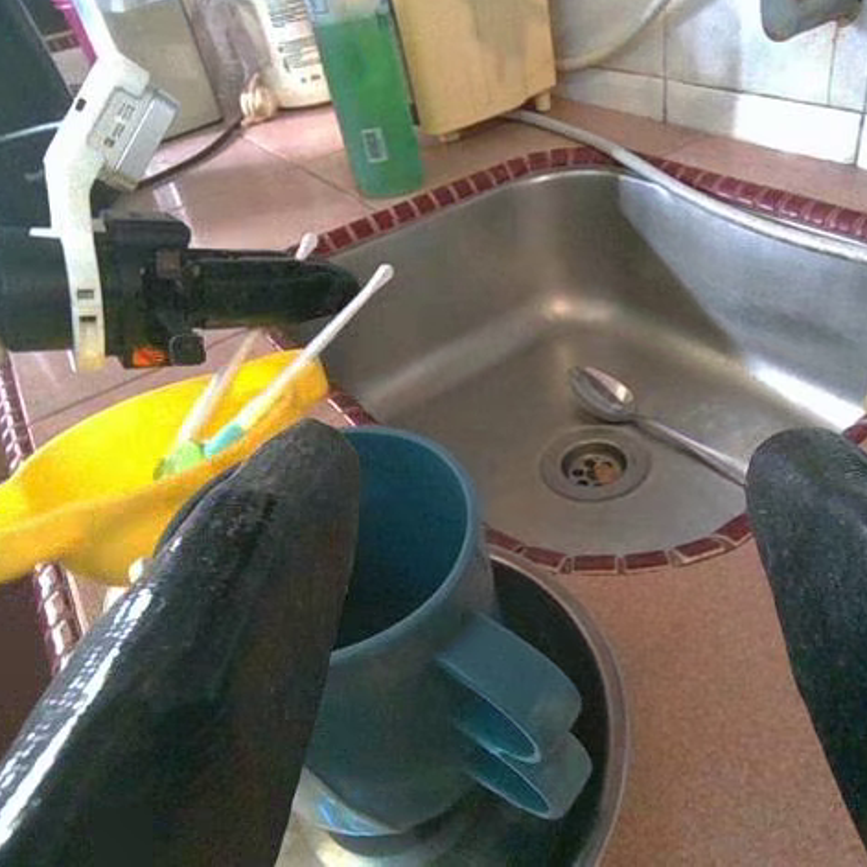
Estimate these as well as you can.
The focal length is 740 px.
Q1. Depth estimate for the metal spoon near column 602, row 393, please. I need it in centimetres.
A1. 61.1 cm

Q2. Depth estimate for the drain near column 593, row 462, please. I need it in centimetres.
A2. 57.1 cm

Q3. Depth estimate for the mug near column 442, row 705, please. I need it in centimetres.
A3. 17.1 cm

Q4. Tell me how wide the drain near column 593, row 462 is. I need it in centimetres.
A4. 8.3 cm

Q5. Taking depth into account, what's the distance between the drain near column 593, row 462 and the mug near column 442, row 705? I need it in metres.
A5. 0.409 m

